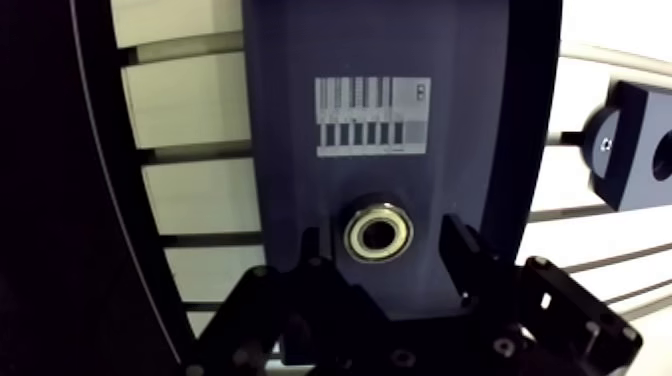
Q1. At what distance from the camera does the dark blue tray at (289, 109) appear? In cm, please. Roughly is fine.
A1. 16 cm

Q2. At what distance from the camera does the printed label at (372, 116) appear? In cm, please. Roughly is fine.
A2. 16 cm

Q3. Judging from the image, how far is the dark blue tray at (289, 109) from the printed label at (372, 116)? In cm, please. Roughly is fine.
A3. 4 cm

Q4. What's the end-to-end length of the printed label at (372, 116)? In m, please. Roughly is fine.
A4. 0.05 m

